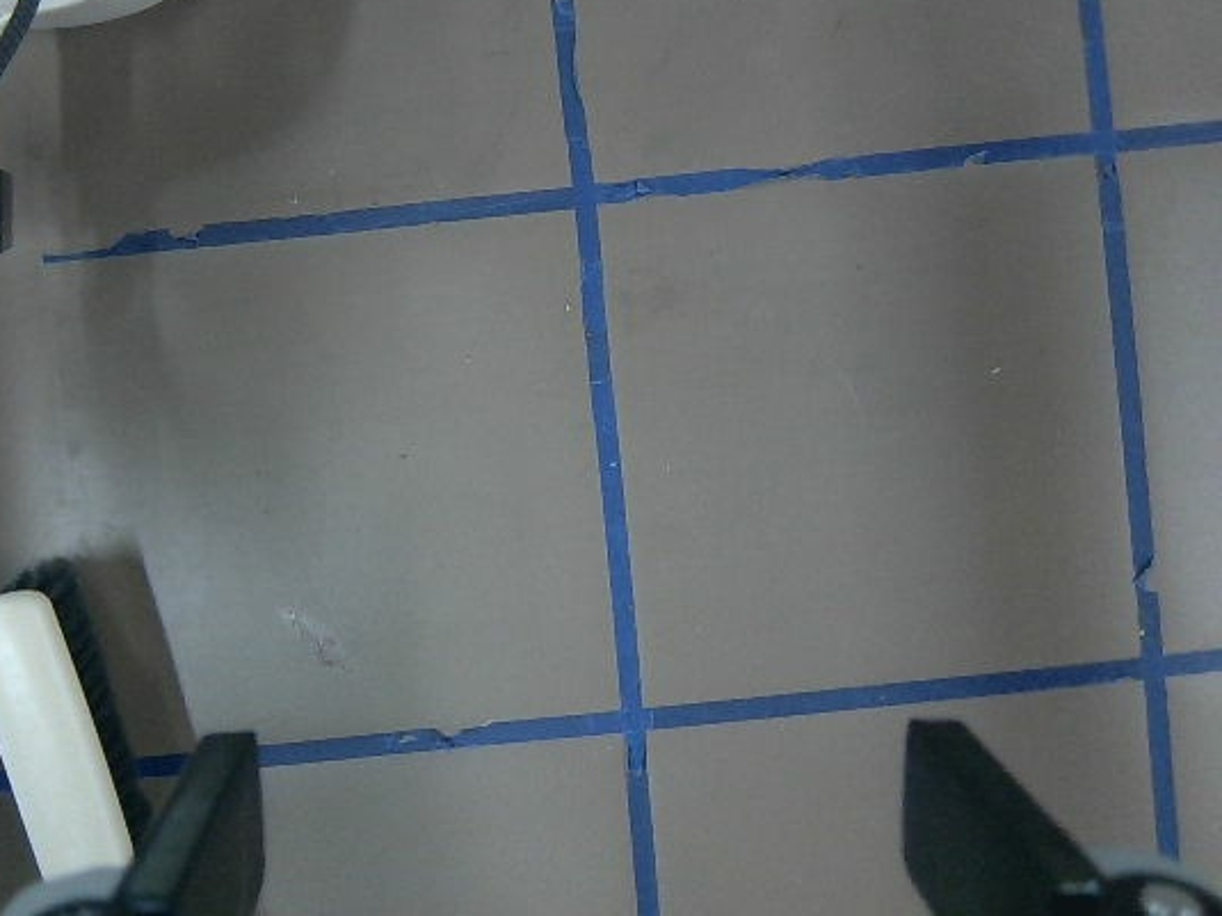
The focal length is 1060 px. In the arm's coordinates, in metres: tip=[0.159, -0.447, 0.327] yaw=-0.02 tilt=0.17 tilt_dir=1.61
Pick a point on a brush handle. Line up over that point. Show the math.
Brush handle: at (12, 636)
Where the gripper would land: (533, 535)
Gap right in the picture ≈ -0.216 m
Gap up in the picture ≈ -0.032 m
Picture right, in the arm's axes = (cos(yaw), sin(yaw)) = (cos(-0.02), sin(-0.02)) = (1.000, -0.020)
Picture up, in the arm's axes = (-sin(yaw), cos(yaw)) = (0.020, 1.000)
Move = gap right · picture right + gap up · picture up = -0.216 · (1.000, -0.020) + (-0.032) · (0.020, 1.000) = (-0.217, -0.028) m
New position = tip + move = (0.159, -0.447) + (-0.217, -0.028) = (-0.058, -0.475) m
Distance to move = √((-0.217)² + (-0.028)²) = 0.219 m
Lined up already (within 0.02 m)? 0.219 ≥ 0.02, so no
